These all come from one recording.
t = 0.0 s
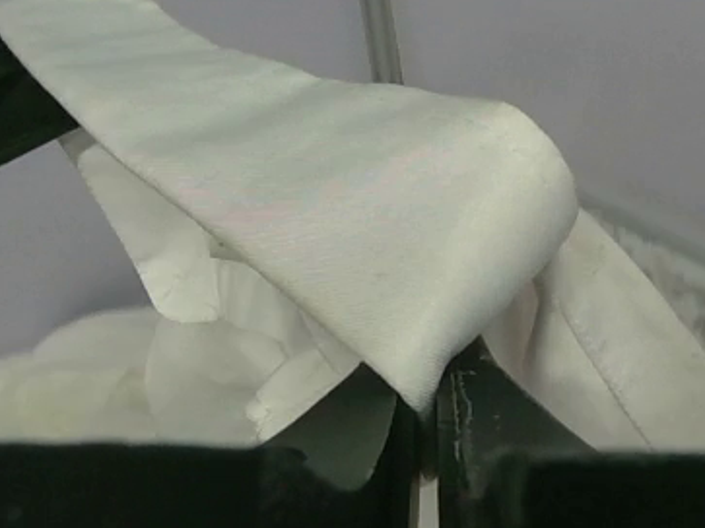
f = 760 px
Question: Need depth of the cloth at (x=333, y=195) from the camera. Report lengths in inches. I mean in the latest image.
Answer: 5.0 inches.

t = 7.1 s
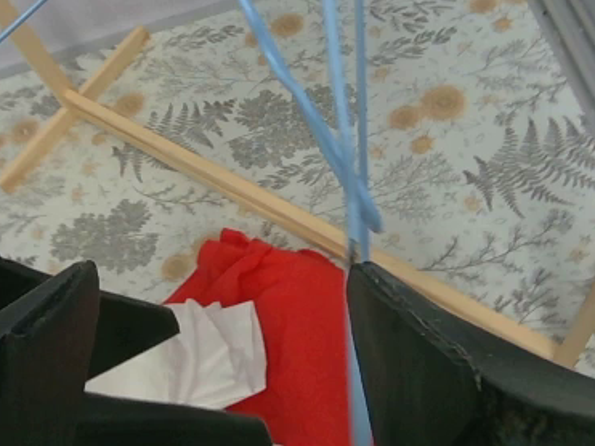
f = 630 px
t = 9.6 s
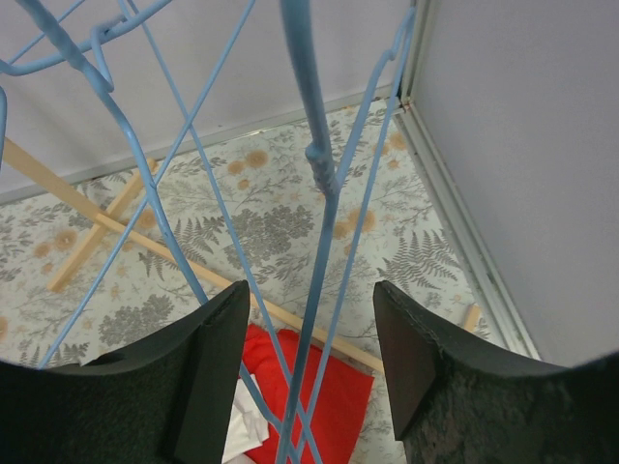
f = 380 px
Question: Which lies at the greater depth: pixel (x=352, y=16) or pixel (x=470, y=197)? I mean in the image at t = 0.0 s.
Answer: Pixel (x=352, y=16).

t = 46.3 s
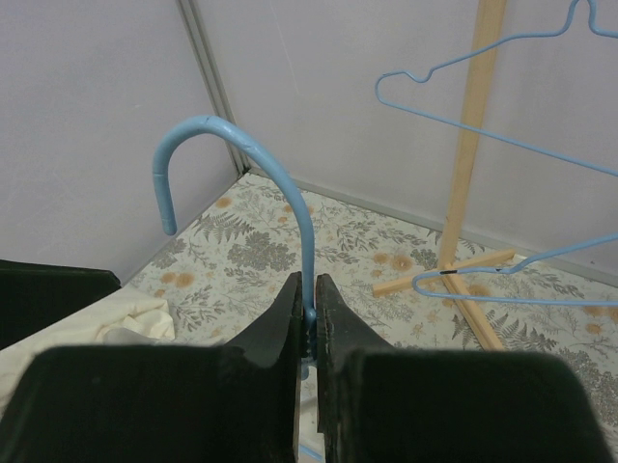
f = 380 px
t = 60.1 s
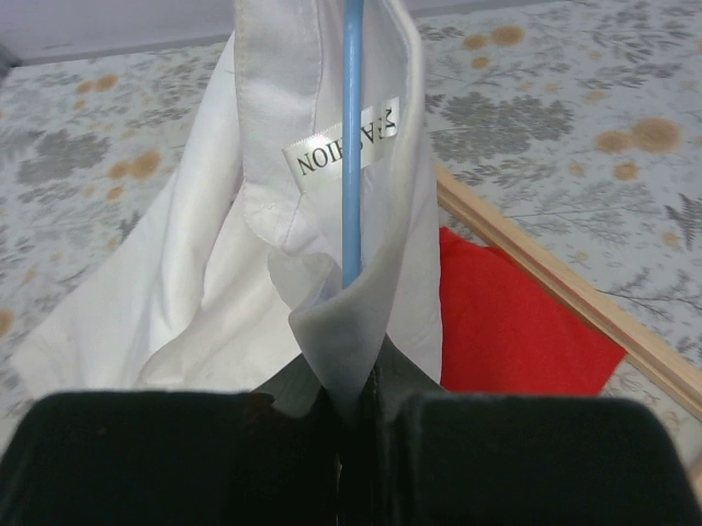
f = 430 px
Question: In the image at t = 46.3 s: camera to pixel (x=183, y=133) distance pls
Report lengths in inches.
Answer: 3.9 inches.

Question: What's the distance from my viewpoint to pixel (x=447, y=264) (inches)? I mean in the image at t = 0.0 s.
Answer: 4.5 inches.

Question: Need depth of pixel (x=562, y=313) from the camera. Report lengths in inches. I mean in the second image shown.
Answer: 21.4 inches.

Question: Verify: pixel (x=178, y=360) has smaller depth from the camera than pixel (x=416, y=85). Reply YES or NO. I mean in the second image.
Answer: YES.

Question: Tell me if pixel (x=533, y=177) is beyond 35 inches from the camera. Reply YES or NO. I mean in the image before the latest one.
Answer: NO.

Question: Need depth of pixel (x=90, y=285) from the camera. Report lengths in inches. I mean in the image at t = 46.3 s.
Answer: 7.7 inches.

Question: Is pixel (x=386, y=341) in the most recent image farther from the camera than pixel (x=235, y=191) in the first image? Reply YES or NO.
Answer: NO.

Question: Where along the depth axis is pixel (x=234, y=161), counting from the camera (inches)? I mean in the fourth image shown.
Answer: 40.6 inches.

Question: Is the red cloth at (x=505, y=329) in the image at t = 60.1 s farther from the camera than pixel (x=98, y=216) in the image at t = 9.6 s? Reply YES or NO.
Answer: NO.

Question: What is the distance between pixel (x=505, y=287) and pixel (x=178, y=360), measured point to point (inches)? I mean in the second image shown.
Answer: 11.2 inches.

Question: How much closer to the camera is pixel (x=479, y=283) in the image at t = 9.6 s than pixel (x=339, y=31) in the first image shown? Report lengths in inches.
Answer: 16.4 inches.

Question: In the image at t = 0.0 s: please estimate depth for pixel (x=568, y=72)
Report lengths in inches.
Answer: 33.1 inches.

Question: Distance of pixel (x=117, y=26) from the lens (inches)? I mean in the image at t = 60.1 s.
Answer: 27.6 inches.

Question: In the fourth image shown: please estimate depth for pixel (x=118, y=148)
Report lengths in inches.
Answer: 29.3 inches.

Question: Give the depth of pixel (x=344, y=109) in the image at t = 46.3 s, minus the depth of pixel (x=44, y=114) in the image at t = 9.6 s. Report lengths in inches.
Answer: 6.1 inches.

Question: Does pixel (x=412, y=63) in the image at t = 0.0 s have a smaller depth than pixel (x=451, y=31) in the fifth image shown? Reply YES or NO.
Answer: NO.

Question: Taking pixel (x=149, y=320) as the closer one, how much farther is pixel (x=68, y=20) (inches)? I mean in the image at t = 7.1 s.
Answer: 21.2 inches.

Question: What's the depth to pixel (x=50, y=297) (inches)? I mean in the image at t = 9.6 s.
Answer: 24.1 inches.

